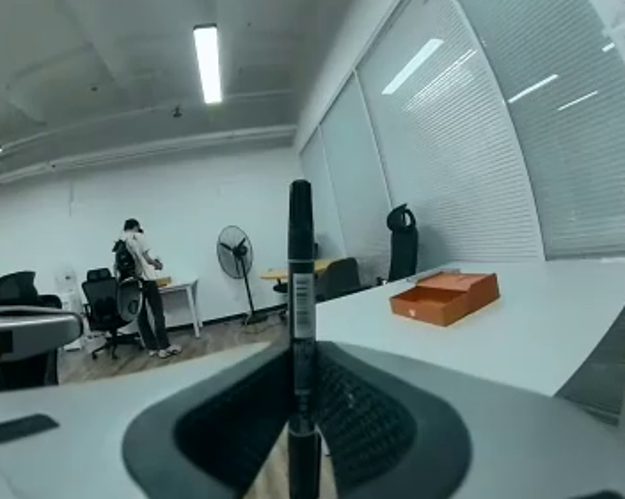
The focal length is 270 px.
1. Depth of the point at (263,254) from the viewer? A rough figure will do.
4.1 m
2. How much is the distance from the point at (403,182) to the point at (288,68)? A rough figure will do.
3.0 m
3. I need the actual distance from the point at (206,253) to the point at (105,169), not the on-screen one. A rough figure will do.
2.2 m
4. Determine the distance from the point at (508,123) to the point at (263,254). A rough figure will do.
3.6 m
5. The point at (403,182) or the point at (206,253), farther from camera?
The point at (206,253)
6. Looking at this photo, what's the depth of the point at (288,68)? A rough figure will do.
3.5 m
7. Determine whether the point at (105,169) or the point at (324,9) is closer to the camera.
The point at (324,9)
